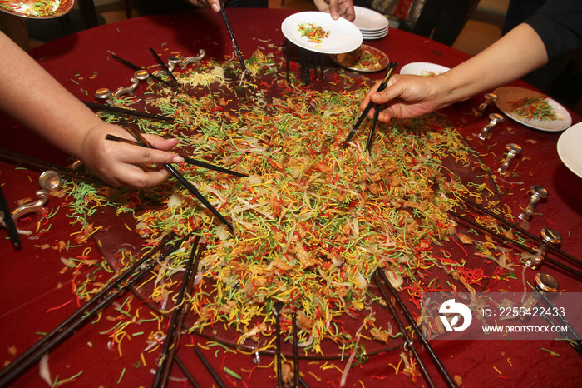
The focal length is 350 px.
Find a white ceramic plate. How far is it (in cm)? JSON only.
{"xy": [323, 20], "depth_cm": 87.2}
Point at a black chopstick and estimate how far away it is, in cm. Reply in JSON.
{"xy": [186, 159], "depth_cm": 48.8}
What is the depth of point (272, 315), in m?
0.457
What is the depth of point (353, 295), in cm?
48.3
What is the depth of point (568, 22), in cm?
65.7
